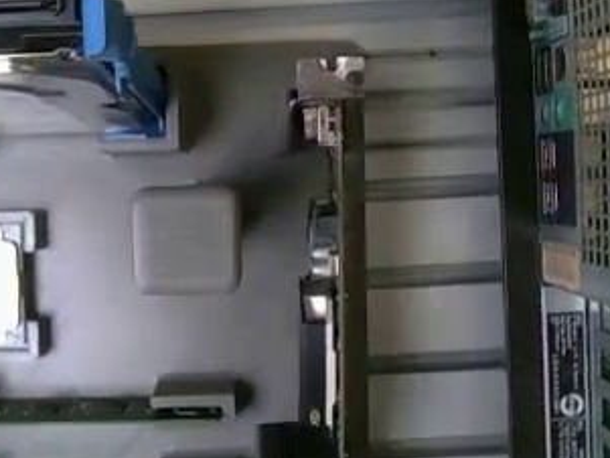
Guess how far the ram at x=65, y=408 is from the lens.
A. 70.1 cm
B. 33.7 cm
B
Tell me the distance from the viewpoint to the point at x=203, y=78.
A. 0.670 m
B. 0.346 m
B
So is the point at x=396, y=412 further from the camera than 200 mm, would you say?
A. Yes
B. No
A
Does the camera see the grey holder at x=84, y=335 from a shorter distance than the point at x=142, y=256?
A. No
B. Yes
A
